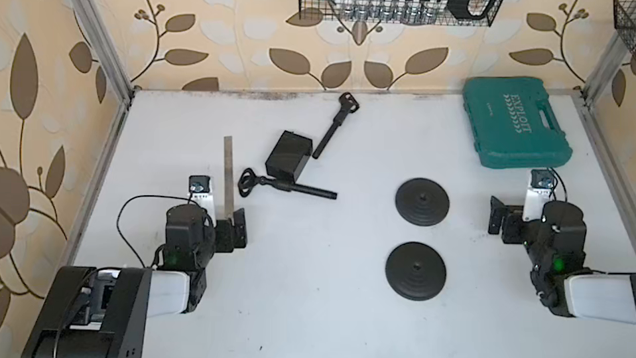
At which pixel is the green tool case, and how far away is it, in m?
(511, 122), 1.101 m
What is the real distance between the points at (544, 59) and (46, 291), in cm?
120.4
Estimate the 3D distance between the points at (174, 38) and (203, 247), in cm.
54.9
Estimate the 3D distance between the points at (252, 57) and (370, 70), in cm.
29.1
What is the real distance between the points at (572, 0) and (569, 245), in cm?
60.1
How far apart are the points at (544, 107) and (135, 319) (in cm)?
101.1
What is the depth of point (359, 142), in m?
1.133
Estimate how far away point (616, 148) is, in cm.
118.1
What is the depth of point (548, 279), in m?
0.725
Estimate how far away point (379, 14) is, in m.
0.904
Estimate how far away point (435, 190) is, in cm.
102.9
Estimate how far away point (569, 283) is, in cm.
67.5
